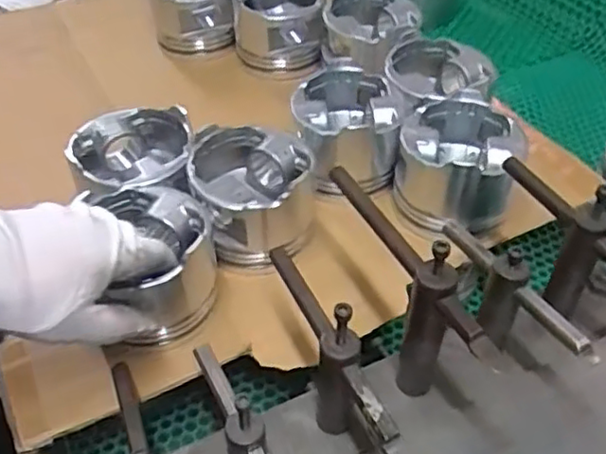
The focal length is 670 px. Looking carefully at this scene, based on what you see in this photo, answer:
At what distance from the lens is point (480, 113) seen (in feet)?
1.957

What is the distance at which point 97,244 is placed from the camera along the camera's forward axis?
39.8cm

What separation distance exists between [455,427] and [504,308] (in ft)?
0.266

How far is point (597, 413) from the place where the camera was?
43.1cm

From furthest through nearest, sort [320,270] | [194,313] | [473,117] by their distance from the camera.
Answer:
[473,117]
[320,270]
[194,313]

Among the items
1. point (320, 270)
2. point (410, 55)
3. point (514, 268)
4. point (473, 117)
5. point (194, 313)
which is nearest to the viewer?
point (514, 268)

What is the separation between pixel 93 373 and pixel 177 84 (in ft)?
1.404

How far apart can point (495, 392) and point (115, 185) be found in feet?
1.040

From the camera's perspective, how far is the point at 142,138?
594 mm

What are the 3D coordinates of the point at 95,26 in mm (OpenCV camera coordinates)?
(-257, -247, 809)

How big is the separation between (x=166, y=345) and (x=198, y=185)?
12.3 cm

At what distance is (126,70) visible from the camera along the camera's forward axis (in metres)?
0.801

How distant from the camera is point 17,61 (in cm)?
77.5

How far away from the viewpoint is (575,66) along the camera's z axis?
983 millimetres

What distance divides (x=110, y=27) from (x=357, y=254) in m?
0.446

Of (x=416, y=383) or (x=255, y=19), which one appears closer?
(x=416, y=383)

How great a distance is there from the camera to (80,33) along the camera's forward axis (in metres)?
0.809

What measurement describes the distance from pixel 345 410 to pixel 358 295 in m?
0.137

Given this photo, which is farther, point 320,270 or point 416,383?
point 320,270

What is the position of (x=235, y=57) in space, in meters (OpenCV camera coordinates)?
(-0.081, -0.202, 0.786)

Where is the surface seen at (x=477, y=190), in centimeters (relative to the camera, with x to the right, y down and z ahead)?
(14.1, -3.0, 54.1)

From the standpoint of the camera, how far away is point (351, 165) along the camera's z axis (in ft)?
1.914

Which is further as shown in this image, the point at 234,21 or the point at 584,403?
the point at 234,21
